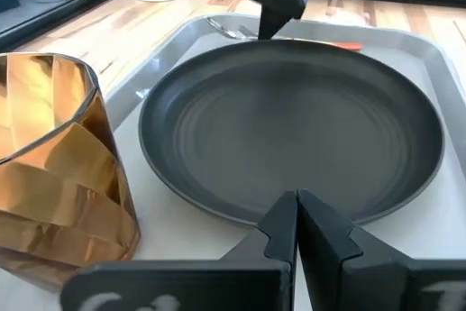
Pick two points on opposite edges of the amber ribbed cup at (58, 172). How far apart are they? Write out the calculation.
Actual size ≈ 12.3 cm
Endpoints: (58, 55), (58, 285)
Size in the image = 285 − 55 = 230 px
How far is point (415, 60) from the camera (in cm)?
38.7
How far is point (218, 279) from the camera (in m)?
0.036
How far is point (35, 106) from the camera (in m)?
0.157
